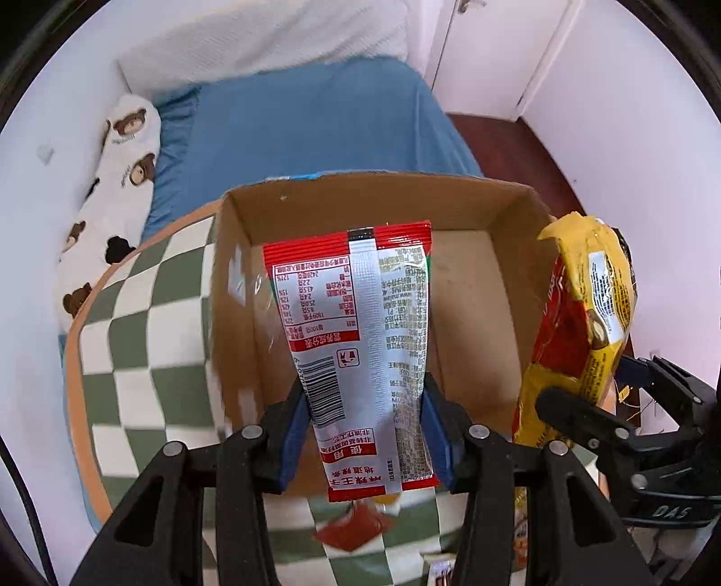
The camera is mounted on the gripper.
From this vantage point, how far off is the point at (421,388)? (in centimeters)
Maybe 10.4 cm.
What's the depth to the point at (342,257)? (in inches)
That's 3.4 in.
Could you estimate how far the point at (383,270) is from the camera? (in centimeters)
8.8 cm or so.
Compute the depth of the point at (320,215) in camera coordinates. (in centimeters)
Approximately 24.9 cm.
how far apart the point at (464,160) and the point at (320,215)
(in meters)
I'd say 0.801 m.
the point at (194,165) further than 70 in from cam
No
